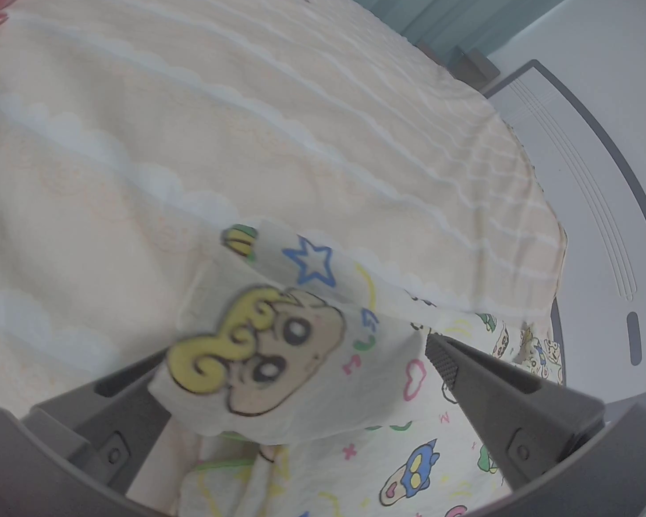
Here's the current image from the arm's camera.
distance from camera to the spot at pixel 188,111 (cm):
10
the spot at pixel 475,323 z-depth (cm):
17
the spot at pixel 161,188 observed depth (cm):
8
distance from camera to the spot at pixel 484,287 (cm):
24
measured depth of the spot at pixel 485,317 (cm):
19
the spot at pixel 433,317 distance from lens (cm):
14
